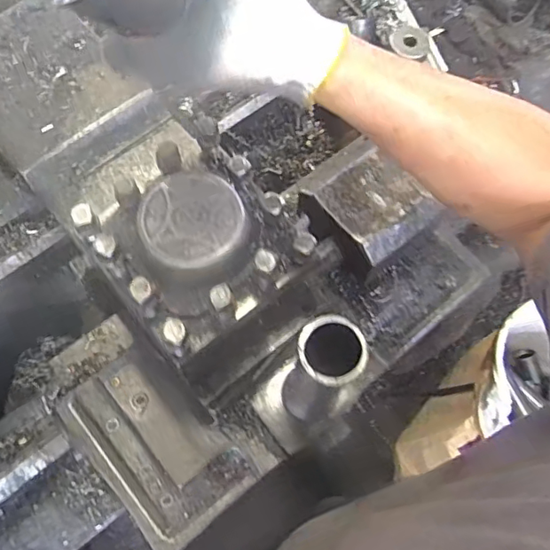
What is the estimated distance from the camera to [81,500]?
0.637 m

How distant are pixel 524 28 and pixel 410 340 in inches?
18.54

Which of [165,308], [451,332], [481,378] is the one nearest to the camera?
[165,308]

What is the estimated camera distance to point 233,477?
1.868 ft

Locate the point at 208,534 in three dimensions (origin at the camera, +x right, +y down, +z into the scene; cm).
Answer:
(-15.7, 60.9, 129.1)

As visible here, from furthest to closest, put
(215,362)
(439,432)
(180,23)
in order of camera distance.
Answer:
(439,432)
(215,362)
(180,23)

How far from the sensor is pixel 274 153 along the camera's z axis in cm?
82.4

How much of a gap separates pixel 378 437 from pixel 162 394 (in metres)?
0.984

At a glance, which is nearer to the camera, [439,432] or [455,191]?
[455,191]

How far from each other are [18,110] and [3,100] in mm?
22

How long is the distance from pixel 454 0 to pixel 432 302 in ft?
1.447

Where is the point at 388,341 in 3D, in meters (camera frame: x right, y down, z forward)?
(0.130, 0.076, 0.625)

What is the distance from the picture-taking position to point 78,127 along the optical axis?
64.0 cm

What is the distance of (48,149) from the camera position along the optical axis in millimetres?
626

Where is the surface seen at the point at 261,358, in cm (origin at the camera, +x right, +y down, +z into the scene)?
(-1.3, 8.2, 53.5)

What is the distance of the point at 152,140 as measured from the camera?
0.662 m

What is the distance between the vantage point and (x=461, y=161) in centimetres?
35.5

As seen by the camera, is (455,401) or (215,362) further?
(455,401)

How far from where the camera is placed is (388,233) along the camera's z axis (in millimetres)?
561

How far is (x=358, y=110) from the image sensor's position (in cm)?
34.3

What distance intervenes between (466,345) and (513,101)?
48.92 inches

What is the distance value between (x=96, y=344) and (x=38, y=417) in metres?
0.098

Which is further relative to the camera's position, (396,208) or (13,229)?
(13,229)
